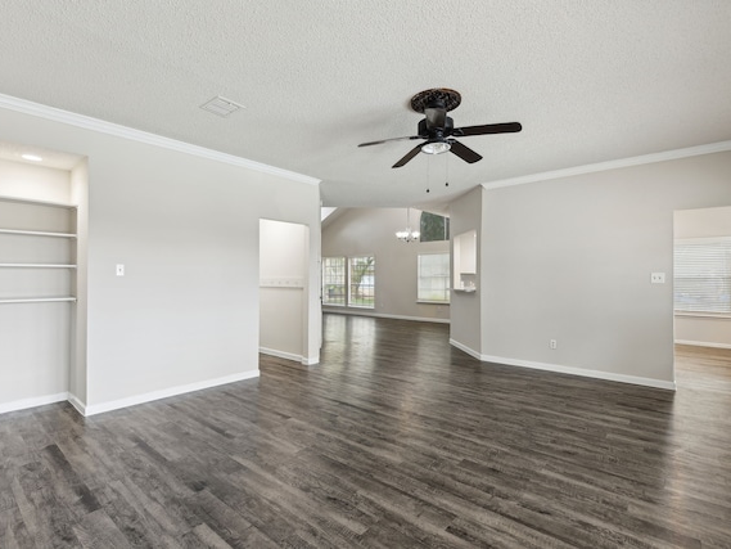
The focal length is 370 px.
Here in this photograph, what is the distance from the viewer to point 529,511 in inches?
80.1

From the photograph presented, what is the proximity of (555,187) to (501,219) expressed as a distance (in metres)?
0.80

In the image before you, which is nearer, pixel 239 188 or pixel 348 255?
pixel 239 188

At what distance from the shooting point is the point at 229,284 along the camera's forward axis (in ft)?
14.1

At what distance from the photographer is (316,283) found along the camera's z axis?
18.0 feet

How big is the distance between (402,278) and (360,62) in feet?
29.5

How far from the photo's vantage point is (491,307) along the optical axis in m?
5.65

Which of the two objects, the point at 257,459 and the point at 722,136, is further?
the point at 722,136

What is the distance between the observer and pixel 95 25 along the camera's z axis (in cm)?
202

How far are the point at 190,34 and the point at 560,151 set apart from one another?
3782 millimetres

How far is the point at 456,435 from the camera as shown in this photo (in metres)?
2.99

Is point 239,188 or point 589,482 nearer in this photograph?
point 589,482

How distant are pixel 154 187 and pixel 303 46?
231cm

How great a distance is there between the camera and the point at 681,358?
602 centimetres

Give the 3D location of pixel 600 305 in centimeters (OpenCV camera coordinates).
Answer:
(292, 38, 478)

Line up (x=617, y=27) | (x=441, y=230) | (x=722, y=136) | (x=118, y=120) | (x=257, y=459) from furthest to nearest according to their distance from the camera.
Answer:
1. (x=441, y=230)
2. (x=722, y=136)
3. (x=118, y=120)
4. (x=257, y=459)
5. (x=617, y=27)

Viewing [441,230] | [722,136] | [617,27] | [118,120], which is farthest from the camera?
[441,230]

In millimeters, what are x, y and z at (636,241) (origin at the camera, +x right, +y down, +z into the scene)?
(3216, -398, 4581)

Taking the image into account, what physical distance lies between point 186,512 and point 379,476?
3.63 ft

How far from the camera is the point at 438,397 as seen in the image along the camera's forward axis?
3919 millimetres

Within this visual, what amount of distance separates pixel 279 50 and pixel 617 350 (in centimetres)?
487

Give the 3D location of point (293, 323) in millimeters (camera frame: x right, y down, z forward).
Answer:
(-1081, 728, 5539)

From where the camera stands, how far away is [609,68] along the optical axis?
2.55 metres
